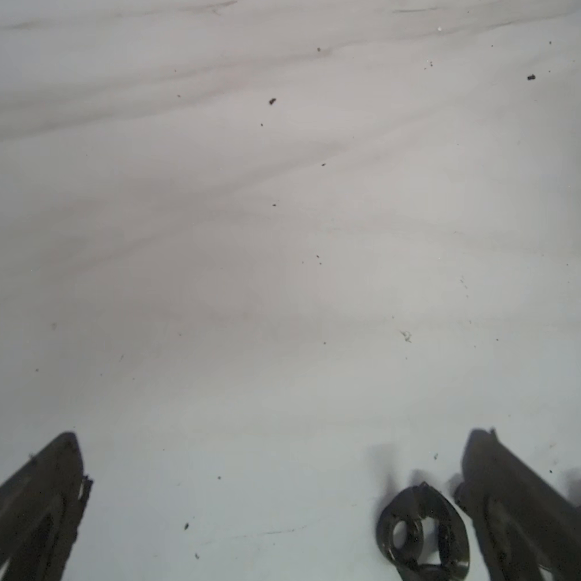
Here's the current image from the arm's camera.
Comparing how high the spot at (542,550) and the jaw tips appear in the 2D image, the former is lower.
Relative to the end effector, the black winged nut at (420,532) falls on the right.
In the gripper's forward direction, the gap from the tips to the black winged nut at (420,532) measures 30 millimeters.
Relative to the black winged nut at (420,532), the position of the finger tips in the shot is higher.
